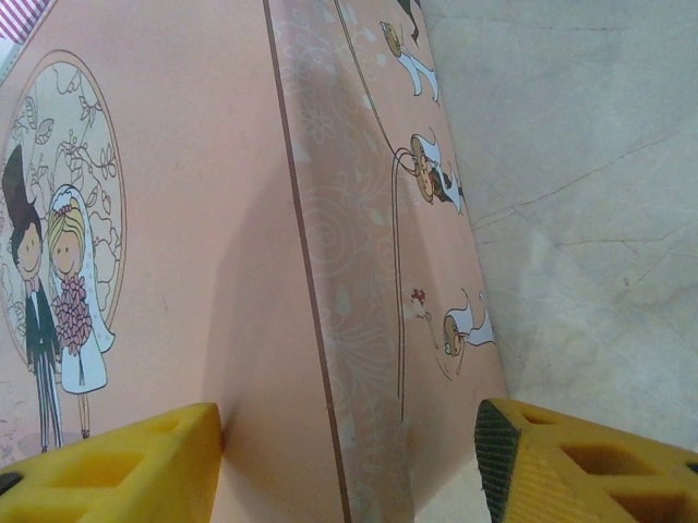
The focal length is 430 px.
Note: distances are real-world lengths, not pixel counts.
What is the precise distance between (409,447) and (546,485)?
3.0cm

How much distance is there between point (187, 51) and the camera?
99mm

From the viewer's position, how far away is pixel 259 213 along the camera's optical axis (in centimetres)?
8.5

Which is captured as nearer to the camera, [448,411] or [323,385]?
[323,385]

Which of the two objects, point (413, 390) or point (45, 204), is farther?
point (45, 204)

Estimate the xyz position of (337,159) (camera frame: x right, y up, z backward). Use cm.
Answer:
(-0.1, 2.1, -8.7)

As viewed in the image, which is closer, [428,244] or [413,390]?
[413,390]

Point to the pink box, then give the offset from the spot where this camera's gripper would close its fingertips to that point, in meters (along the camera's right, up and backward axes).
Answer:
[184,218], offset (-0.039, 0.046, -0.008)

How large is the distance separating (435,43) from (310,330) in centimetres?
12.8

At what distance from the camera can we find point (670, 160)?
4.54 inches

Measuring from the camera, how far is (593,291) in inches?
4.97

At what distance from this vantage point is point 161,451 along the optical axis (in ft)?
0.227

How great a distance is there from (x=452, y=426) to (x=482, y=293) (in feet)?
0.167

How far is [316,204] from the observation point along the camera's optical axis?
79mm

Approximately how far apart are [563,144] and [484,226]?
3.4 centimetres

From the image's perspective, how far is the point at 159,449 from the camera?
0.070m

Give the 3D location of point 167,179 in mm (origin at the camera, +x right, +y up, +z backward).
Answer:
(-43, 21, -105)

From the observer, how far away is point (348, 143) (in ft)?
0.299
